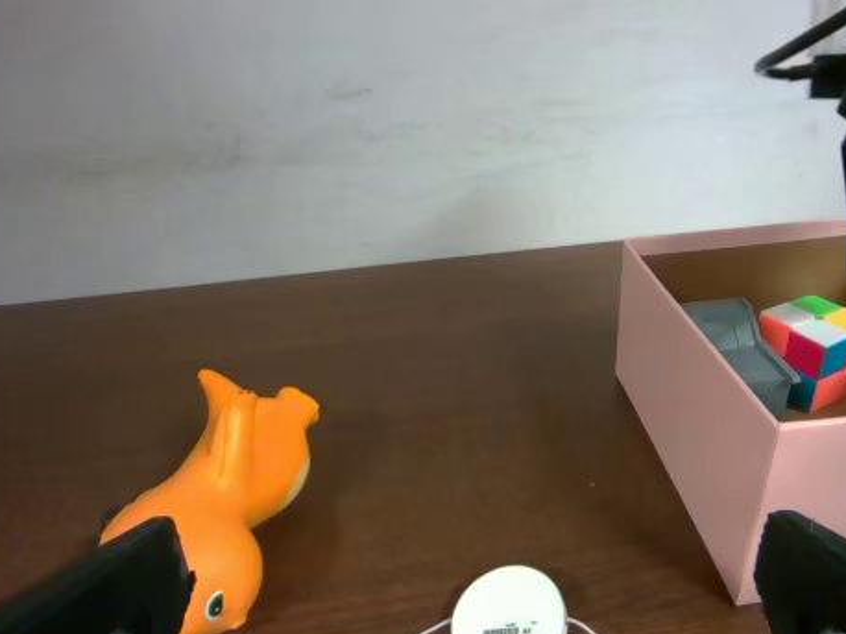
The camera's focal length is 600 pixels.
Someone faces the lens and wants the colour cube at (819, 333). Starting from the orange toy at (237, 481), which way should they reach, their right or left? left
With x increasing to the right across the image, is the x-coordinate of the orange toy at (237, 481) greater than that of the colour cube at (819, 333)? no
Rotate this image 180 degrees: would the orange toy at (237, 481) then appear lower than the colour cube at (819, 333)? no
